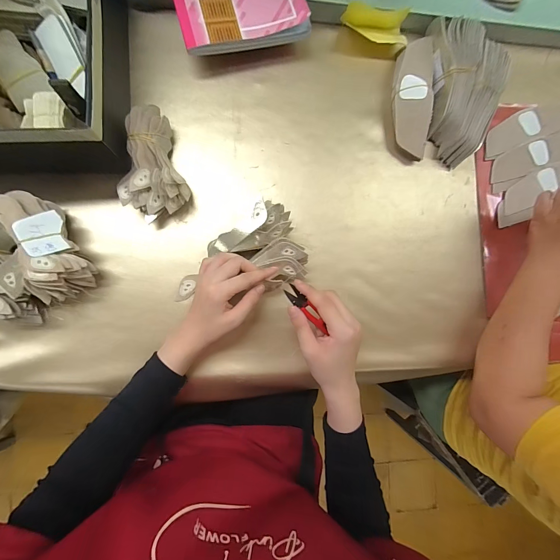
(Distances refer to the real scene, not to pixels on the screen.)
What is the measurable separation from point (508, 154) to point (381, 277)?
286mm

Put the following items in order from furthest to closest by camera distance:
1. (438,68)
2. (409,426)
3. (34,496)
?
(409,426)
(438,68)
(34,496)

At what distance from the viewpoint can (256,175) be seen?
0.415 meters

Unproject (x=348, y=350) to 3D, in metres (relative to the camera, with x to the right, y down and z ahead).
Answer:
(0.077, 0.079, 0.326)

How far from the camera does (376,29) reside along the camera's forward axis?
441mm

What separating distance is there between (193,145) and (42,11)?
0.215m

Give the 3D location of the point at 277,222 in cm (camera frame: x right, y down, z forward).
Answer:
(-0.3, -7.6, 38.1)

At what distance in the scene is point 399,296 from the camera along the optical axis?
439 millimetres

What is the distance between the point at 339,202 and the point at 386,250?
10.2 centimetres

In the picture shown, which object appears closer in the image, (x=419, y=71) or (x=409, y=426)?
(x=419, y=71)

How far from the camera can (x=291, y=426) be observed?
1.520 ft

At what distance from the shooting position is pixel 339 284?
0.423 m

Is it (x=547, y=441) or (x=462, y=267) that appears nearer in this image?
(x=547, y=441)

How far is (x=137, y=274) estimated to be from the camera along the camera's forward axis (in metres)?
0.403

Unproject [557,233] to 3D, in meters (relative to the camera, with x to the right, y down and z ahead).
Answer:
(0.364, -0.061, 0.378)

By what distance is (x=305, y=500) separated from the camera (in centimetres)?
32.5

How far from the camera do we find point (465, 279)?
447mm

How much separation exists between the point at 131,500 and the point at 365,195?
46.3 cm

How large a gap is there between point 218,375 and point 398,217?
13.91 inches

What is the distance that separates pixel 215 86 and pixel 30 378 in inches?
18.63

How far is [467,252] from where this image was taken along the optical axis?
0.447 meters

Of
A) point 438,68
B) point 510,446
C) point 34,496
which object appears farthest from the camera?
point 438,68

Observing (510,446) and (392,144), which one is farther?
(392,144)
